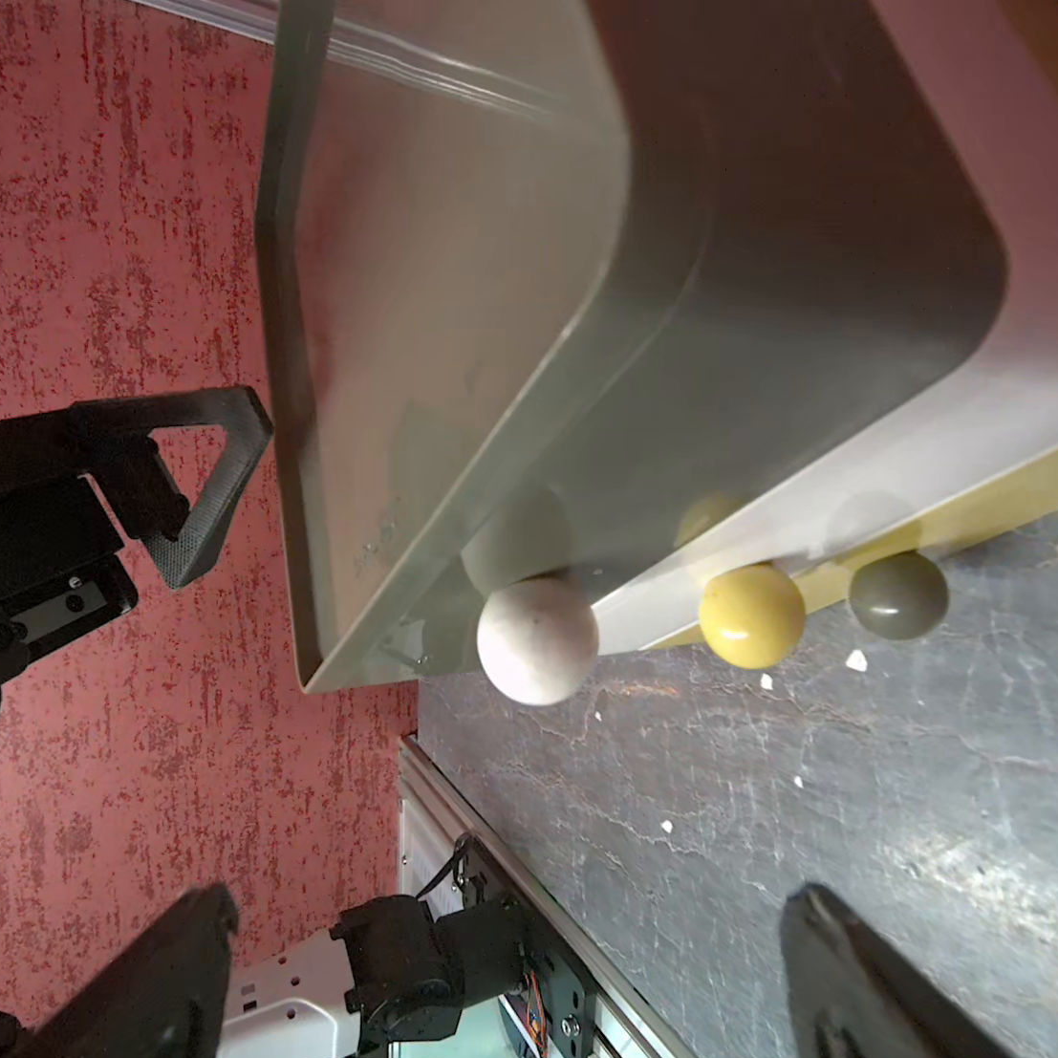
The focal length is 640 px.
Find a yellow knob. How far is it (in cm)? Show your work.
Position in the image: (750, 615)
Opposite edges: (705, 636), (801, 598)
Size in pixels = sqrt((801 - 705)^2 + (636 - 598)^2) = 103 px
Actual size ≈ 2.7 cm
Distance = focal length * actual size / size in pixels = 640 * 2.7 / 103 = 16.8 cm
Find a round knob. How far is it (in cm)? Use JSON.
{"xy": [897, 591], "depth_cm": 20.9}
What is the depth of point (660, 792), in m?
0.382
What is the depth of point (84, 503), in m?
0.222
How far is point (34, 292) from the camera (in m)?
0.586
